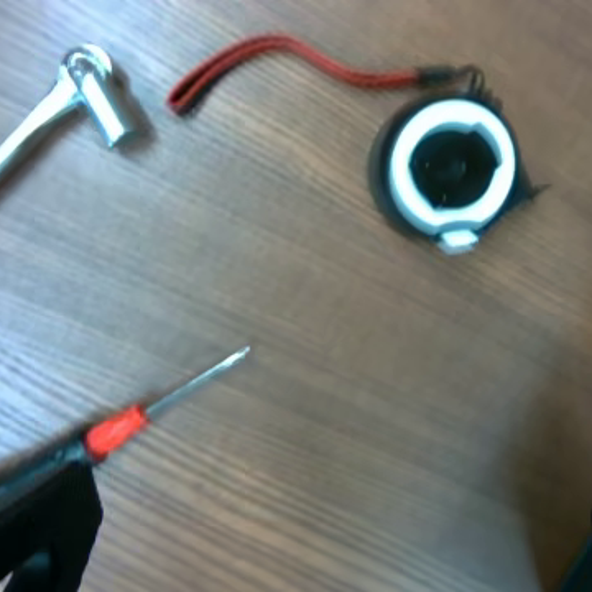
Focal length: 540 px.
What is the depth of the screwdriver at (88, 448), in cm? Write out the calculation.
Actual size ≈ 1.6 cm
Opposite edges: (79, 429), (97, 464)
Size in the image = √((97 − 79)² + (464 − 429)²) = 39 px
Depth = focal length × actual size / size in the image = 540 × 1.6 / 39 = 22.2 cm
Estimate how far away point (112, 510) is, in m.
0.230
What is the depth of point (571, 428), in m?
0.247
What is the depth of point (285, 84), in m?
0.212
